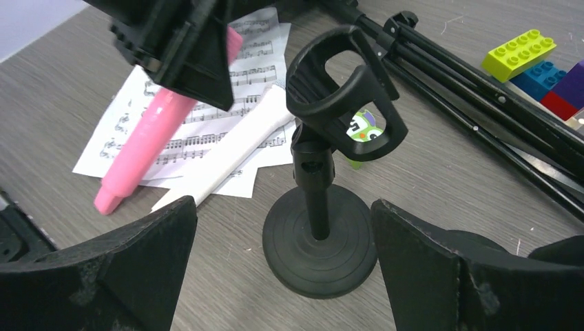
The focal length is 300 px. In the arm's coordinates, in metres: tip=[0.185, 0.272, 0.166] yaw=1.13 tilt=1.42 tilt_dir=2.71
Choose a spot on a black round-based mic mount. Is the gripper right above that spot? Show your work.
Black round-based mic mount: at (319, 247)
Where the gripper would land: (297, 268)
Offset right in the image ≈ 0.021 m
Offset up in the image ≈ 0.017 m
Image right, in the arm's axes = (cos(yaw), sin(yaw)) = (cos(1.13), sin(1.13)) = (0.427, 0.904)
Image up, in the arm's axes = (-sin(yaw), cos(yaw)) = (-0.904, 0.427)
Move = offset right × image right + offset up × image up = 0.021 × (0.427, 0.904) + 0.017 × (-0.904, 0.427) = (-0.006, 0.026) m
New position = tip + move = (0.185, 0.272) + (-0.006, 0.026) = (0.179, 0.298) m
Length of the move = √((-0.006)² + 0.026²) = 0.027 m
Lined up (within 0.02 m)? 0.027 ≥ 0.02, so no
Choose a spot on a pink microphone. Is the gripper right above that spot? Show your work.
Pink microphone: at (171, 106)
Where the gripper would land: (297, 268)
Offset right in the image ≈ -0.108 m
Offset up in the image ≈ 0.129 m
Image right, in the arm's axes = (cos(yaw), sin(yaw)) = (cos(1.13), sin(1.13)) = (0.427, 0.904)
Image up, in the arm's axes = (-sin(yaw), cos(yaw)) = (-0.904, 0.427)
Move = offset right × image right + offset up × image up = -0.108 × (0.427, 0.904) + 0.129 × (-0.904, 0.427) = (-0.163, -0.043) m
New position = tip + move = (0.185, 0.272) + (-0.163, -0.043) = (0.022, 0.229) m
Length of the move = √((-0.163)² + (-0.043)²) = 0.169 m
Lined up (within 0.02 m)? 0.169 ≥ 0.02, so no
